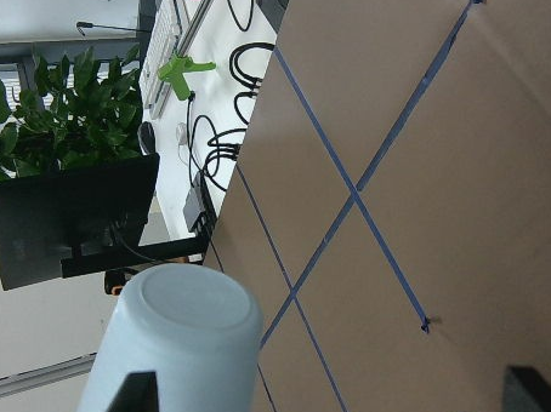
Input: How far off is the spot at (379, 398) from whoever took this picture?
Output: 64.3 cm.
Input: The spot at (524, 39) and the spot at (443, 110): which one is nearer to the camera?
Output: I'd say the spot at (524, 39).
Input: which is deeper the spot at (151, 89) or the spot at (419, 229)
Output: The spot at (151, 89) is the farther one.
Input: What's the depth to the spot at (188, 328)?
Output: That's 20.8 cm.
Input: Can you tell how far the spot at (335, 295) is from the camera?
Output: Depth: 69.4 cm.
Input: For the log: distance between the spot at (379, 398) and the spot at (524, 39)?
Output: About 42.5 cm, straight-line.
